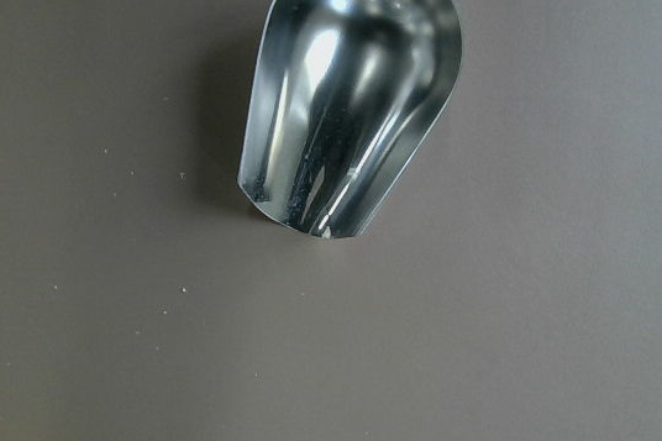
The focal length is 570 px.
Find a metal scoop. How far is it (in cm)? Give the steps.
Location: (361, 48)
Opposite edges: (258, 61), (448, 96)
Apparent size = sqrt((448 - 258)**2 + (96 - 61)**2) = 193 px
True size ~ 9.6 cm
Depth = focal length * true size / apparent size = 570 * 9.6 / 193 = 28.4 cm
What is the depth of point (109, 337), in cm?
31.8
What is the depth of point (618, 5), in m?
0.325
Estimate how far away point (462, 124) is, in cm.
32.3
